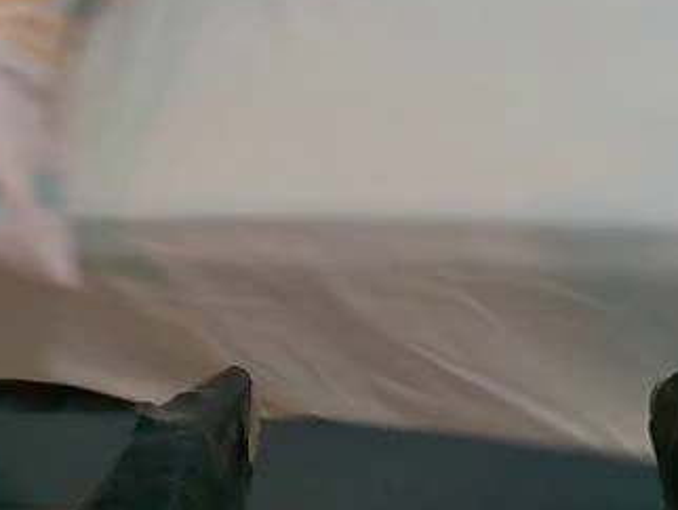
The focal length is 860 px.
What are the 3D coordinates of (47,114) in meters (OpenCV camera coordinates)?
(-0.203, -0.097, 0.609)

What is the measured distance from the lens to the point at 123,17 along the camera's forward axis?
804mm

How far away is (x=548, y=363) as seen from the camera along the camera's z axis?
66.8 centimetres

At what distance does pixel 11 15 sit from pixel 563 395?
1.649 feet

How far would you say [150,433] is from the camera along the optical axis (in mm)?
86

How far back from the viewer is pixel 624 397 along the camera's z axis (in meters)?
0.688

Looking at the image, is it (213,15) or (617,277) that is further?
(213,15)

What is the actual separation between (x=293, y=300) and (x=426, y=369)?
12.2 centimetres

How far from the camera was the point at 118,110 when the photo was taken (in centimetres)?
69.4

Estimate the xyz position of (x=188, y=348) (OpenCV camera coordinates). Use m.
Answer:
(-0.119, 0.074, 0.677)

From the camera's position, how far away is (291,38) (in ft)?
2.568

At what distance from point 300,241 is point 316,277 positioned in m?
0.031

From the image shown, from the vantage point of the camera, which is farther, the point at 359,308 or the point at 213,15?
the point at 213,15

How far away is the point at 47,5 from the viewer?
65.4 centimetres

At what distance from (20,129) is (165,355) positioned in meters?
0.209

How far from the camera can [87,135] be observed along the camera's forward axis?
666 mm

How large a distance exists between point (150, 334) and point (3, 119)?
195 millimetres

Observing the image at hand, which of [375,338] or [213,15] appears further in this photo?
[213,15]

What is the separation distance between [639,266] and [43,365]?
0.479 m

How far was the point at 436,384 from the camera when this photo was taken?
0.684 meters

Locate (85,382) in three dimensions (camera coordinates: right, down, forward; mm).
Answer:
(-212, 107, 719)
